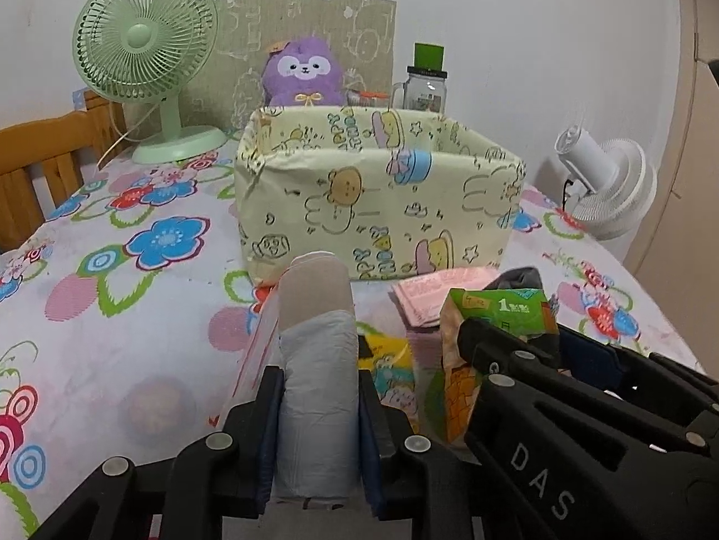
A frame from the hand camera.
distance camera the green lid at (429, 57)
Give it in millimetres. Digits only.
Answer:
457
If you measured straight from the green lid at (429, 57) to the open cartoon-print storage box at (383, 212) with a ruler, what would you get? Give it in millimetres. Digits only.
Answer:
450
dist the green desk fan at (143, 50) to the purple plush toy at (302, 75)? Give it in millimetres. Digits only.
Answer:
265
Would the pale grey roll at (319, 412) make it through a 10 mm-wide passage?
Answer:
No.
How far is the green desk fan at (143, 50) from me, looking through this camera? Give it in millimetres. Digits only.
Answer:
334
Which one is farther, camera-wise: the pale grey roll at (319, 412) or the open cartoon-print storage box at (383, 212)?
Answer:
open cartoon-print storage box
